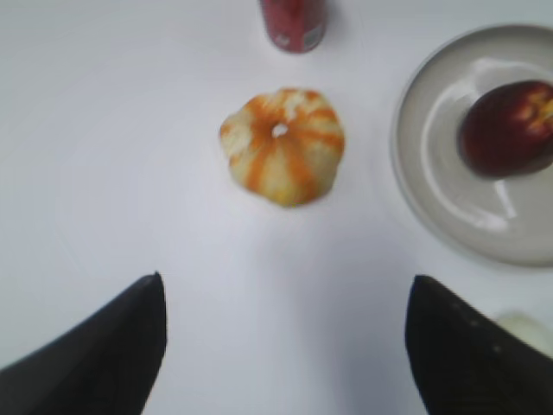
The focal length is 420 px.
<question>What's the planar correction from the current tool axis to the apple near (505, 133)?</question>
<answer>Right: 15.9 centimetres / up: 0.6 centimetres</answer>
<question>sideways offset the plate near (499, 218) vs gripper</question>
<answer>Right: 18.2 centimetres</answer>
<question>Find the distance between the apple near (505, 133) and the camera.</question>
<answer>30.6 centimetres</answer>
<question>Still short of the plate near (499, 218) after the jaws advance 9 centimetres straight ahead?</question>
<answer>Yes</answer>
